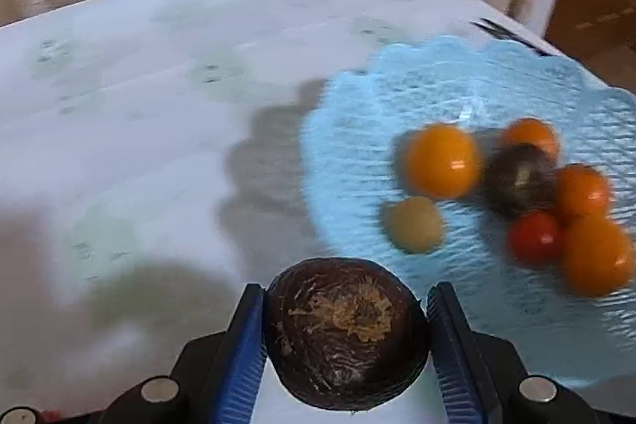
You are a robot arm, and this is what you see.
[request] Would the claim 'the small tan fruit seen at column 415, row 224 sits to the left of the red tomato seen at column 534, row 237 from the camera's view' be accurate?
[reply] Yes.
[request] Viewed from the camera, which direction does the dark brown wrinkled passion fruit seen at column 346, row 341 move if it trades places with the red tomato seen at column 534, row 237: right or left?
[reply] Right.
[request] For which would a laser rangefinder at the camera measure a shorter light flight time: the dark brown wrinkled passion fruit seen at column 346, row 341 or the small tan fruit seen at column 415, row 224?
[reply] The dark brown wrinkled passion fruit.
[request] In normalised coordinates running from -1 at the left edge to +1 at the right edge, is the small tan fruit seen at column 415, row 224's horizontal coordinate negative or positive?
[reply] Positive.
